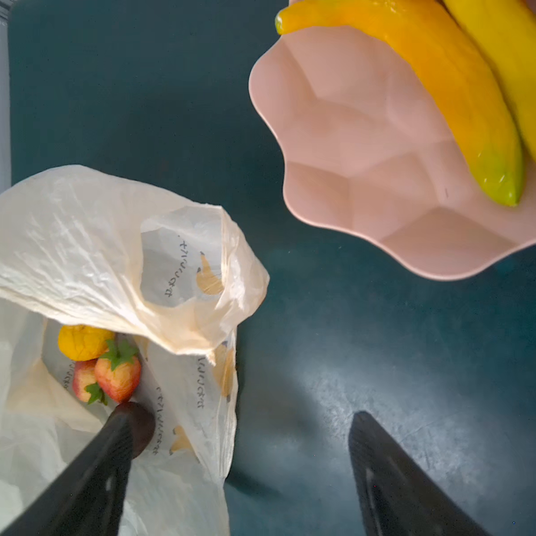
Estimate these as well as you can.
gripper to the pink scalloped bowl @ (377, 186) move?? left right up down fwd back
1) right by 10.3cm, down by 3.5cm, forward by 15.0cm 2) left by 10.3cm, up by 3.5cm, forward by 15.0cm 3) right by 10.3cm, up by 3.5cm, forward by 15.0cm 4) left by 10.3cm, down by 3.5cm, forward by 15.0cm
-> 3) right by 10.3cm, up by 3.5cm, forward by 15.0cm
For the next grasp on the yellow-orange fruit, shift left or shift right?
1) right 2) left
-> 2) left
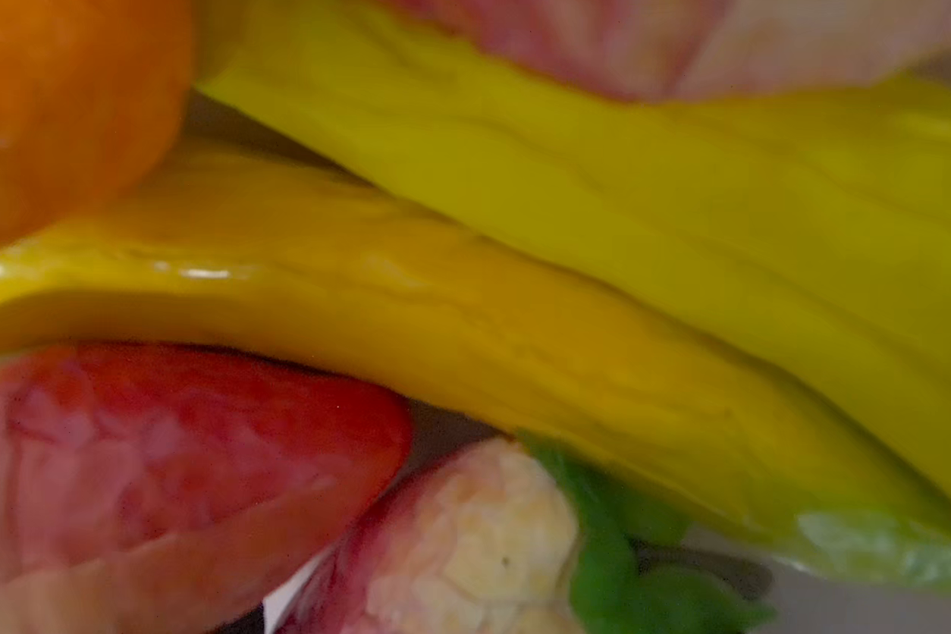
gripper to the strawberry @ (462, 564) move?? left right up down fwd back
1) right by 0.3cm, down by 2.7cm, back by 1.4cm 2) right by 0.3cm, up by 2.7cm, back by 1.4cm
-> 2) right by 0.3cm, up by 2.7cm, back by 1.4cm
